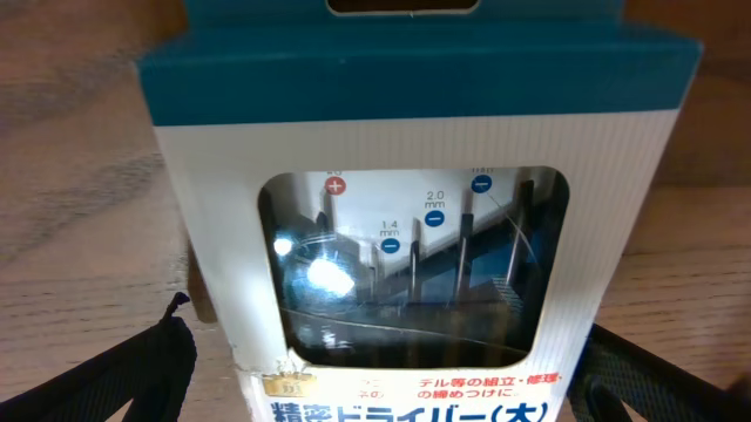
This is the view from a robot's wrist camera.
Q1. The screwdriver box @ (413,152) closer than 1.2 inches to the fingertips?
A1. no

